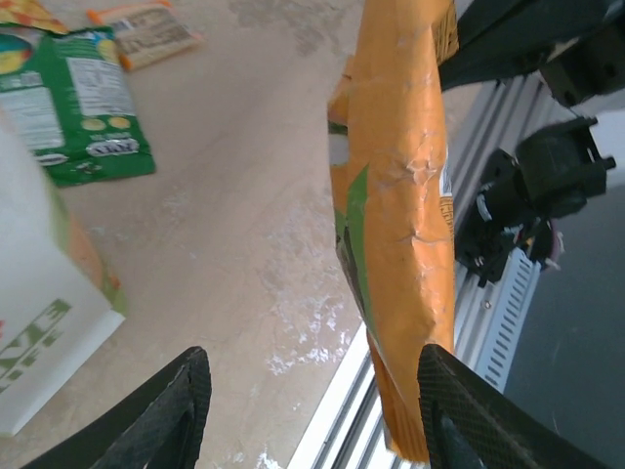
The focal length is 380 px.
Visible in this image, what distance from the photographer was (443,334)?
0.112 metres

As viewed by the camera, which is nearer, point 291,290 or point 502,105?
point 291,290

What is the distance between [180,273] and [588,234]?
1.839 feet

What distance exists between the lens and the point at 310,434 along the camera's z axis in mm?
340

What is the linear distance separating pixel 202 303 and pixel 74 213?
0.473 feet

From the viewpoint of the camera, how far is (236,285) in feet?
1.211

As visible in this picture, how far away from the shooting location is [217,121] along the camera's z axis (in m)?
0.428

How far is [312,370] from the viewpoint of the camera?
0.361 meters

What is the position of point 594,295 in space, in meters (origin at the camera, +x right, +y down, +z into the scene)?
(0.384, 0.085, 0.506)

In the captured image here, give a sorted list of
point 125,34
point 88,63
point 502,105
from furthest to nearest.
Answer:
point 502,105, point 125,34, point 88,63

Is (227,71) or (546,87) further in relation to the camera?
(546,87)

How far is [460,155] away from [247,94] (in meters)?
0.300

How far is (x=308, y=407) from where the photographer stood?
0.348 meters

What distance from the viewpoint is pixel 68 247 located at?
0.186 metres

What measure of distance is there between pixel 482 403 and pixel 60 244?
0.588 ft

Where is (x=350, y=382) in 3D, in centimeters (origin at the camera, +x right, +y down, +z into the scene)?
(4.0, 14.6, 36.8)

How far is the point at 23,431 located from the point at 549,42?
0.401 m

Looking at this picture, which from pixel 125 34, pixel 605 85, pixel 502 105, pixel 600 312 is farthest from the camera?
pixel 502 105

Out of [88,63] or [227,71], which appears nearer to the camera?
[88,63]

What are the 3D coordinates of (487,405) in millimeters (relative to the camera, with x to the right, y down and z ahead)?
(31, 30, 65)

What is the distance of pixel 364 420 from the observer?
1.178ft

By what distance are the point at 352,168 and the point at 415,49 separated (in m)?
0.041

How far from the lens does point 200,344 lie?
0.340 m
